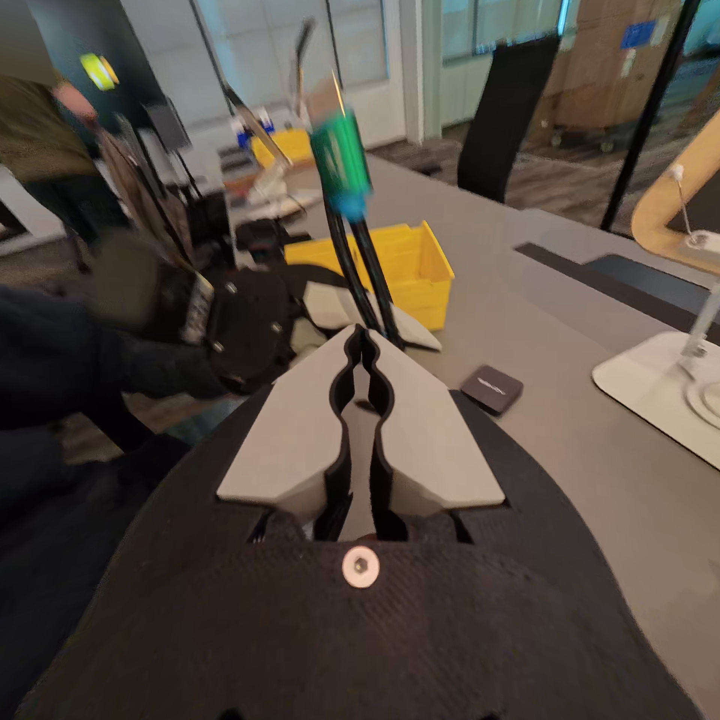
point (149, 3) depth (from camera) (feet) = 10.5
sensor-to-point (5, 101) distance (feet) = 4.2
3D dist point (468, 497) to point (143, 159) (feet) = 6.1
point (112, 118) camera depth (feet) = 8.4
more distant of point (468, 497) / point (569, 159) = point (569, 159)
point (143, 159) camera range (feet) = 4.4
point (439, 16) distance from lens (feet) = 12.2
